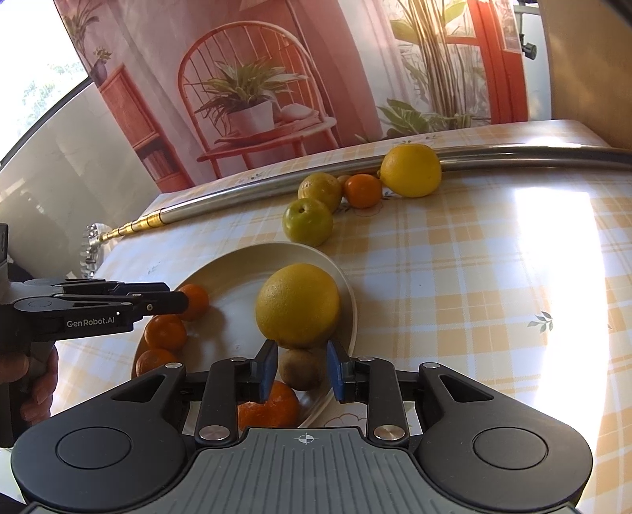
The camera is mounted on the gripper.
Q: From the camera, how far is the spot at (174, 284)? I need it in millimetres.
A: 328 mm
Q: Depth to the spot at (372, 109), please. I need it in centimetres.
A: 66.6 cm
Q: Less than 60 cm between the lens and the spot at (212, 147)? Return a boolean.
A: false
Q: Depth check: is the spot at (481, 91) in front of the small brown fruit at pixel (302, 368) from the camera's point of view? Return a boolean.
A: false
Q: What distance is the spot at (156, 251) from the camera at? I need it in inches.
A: 16.3 in
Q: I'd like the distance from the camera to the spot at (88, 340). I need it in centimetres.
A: 31.5 cm
